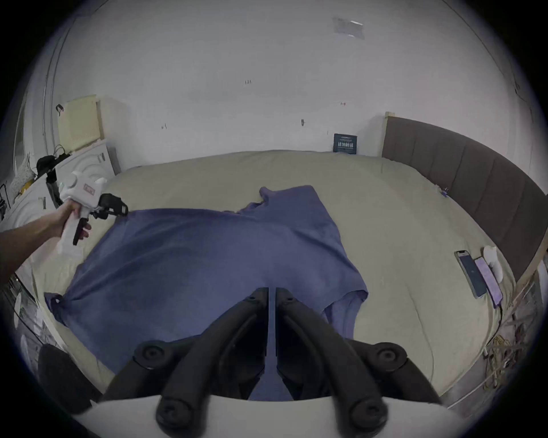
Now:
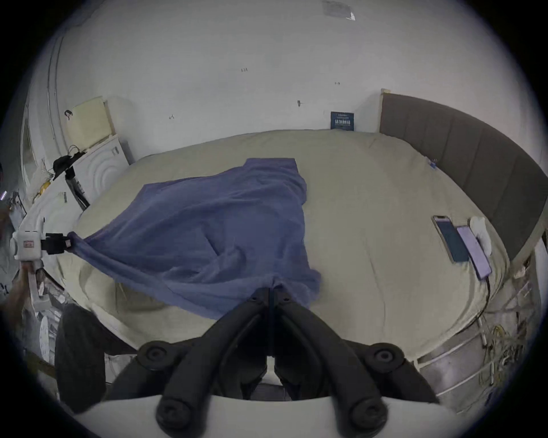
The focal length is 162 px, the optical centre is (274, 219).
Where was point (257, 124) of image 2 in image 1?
[256, 142]
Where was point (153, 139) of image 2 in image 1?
[143, 149]
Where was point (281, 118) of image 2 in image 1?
[282, 137]
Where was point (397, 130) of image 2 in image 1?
[402, 155]
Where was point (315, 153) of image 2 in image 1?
[330, 180]
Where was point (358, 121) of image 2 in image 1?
[360, 145]
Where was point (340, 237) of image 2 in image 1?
[386, 291]
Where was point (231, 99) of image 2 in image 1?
[231, 113]
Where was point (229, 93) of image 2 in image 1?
[229, 106]
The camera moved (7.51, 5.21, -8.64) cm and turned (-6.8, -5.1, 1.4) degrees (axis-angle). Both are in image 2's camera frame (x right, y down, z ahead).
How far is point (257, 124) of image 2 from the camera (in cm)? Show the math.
Same point in image 1: (256, 142)
Lens distortion: too large to triangulate
Depth ≈ 100.8 cm
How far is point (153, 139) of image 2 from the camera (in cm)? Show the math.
Same point in image 1: (143, 149)
Lens distortion: too large to triangulate
Depth ≈ 105.0 cm
